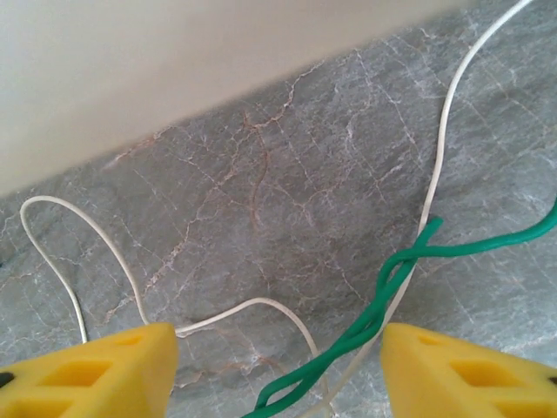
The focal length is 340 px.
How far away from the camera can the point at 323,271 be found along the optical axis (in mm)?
122

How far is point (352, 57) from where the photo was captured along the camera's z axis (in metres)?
0.114

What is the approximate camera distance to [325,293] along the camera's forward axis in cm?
12.2

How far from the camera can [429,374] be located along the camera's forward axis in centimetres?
6.5

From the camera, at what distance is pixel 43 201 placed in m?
0.163

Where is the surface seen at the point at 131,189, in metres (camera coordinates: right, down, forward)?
(-0.061, -0.009, 0.146)

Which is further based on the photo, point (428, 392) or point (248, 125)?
point (248, 125)

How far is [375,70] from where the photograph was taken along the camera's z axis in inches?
4.40

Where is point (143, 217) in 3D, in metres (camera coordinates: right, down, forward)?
(-0.056, 0.003, 0.145)

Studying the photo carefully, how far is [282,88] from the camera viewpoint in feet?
0.400

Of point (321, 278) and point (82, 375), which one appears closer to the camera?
point (82, 375)

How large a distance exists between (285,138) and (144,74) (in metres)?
0.066

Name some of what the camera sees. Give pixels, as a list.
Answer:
- green cable (396,279)

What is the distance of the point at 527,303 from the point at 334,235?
6.1 cm

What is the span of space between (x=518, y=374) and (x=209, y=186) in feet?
0.354

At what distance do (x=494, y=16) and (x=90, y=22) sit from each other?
154 millimetres

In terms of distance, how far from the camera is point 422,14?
10.6cm

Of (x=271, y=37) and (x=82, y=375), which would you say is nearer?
(x=82, y=375)
